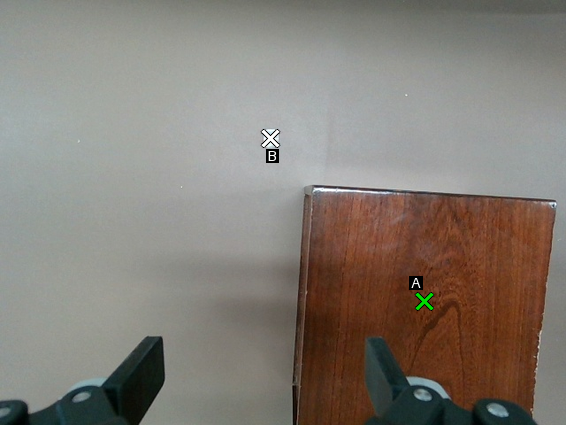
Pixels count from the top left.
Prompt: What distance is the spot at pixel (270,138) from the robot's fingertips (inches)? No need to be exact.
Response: Approximately 17 inches.

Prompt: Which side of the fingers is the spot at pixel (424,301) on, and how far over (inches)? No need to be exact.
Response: 6 inches right.

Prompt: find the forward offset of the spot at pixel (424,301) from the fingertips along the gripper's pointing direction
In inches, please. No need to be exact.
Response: Approximately 8 inches.

